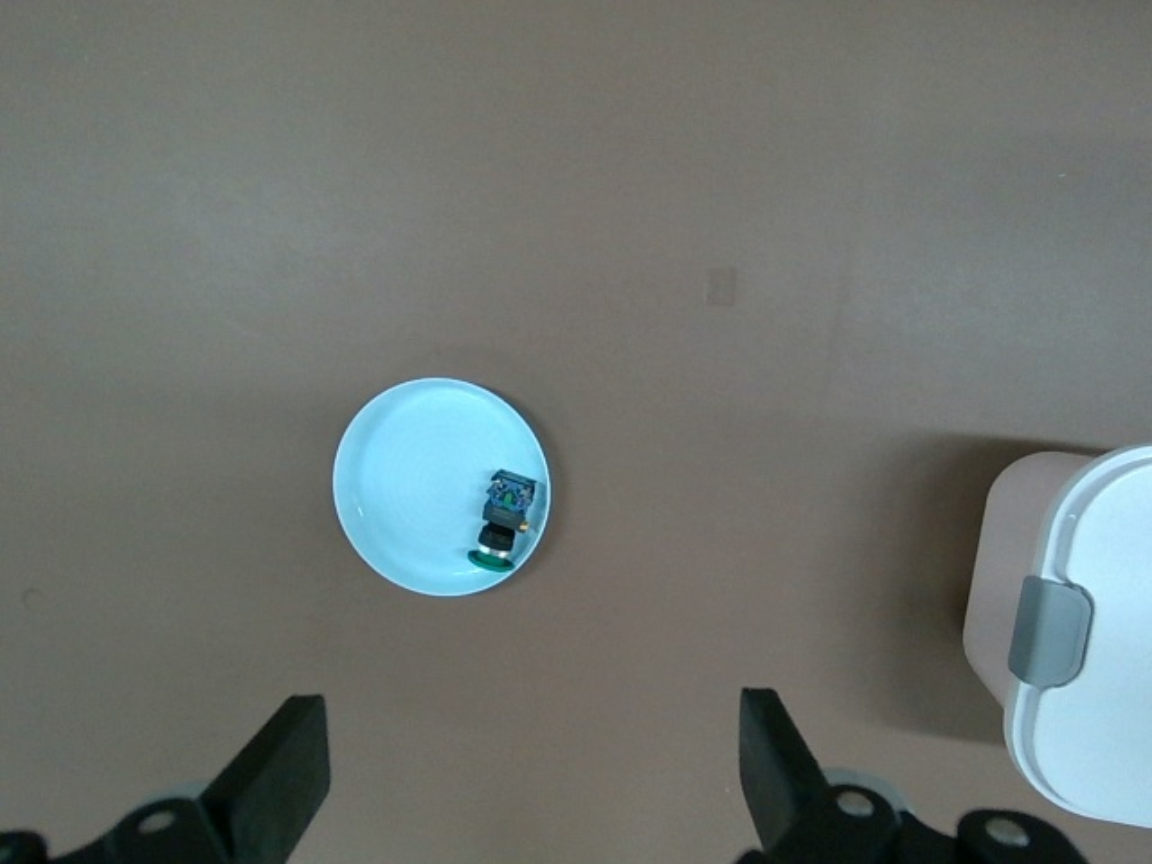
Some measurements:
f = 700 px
1. Any idea how wide the light blue plate @ (404, 485) is? A rough figure will do.
19 cm
2. Give me the range from the camera to the light blue plate @ (404, 485). A rough figure will do.
60 cm
